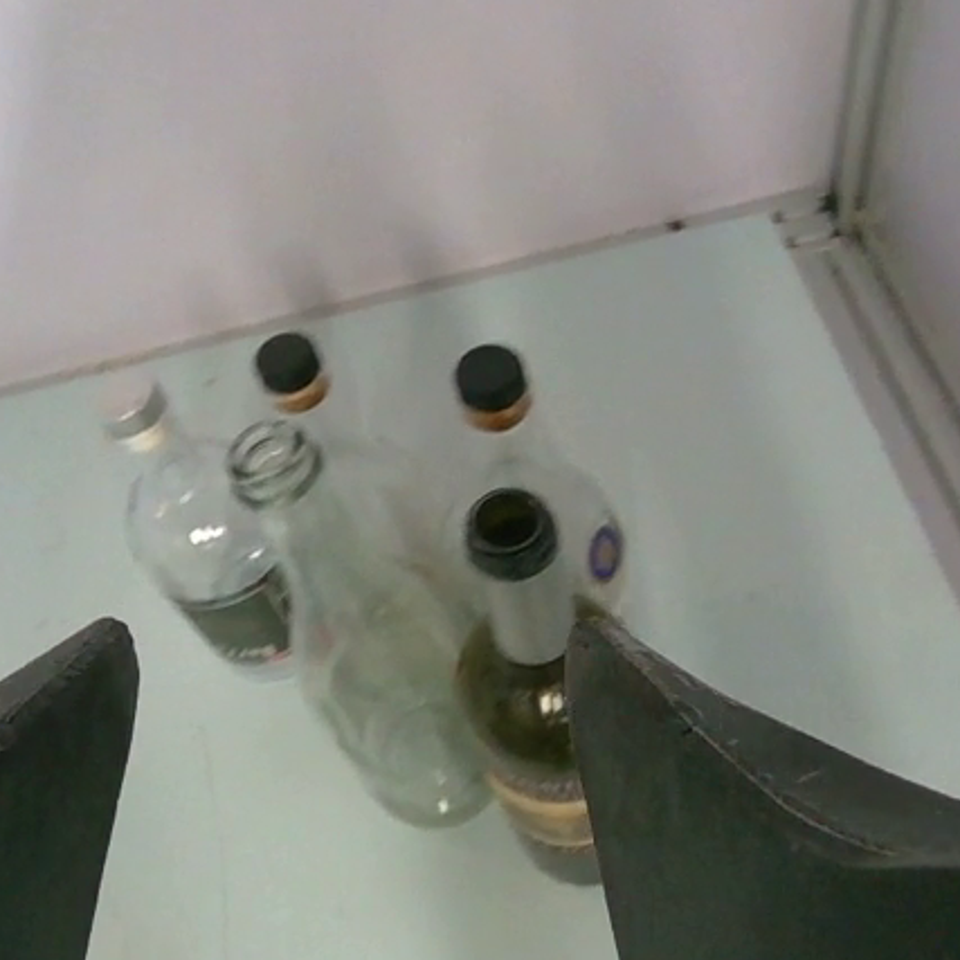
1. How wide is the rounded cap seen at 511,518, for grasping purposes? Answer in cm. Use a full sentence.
The physical width of the rounded cap seen at 511,518 comes out to 2.7 centimeters.
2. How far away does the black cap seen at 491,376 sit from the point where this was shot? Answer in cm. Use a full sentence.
In camera coordinates, the black cap seen at 491,376 has a depth of 37.5 centimeters.
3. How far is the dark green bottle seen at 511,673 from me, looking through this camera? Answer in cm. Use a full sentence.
The dark green bottle seen at 511,673 is at a depth of 35.6 centimeters.
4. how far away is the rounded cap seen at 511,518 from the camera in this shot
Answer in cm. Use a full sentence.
The range from the camera to the rounded cap seen at 511,518 is 29.5 centimeters.
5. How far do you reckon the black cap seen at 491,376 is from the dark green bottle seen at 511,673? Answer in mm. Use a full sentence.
The dark green bottle seen at 511,673 lies at a distance from the black cap seen at 491,376 of about 113 millimeters.
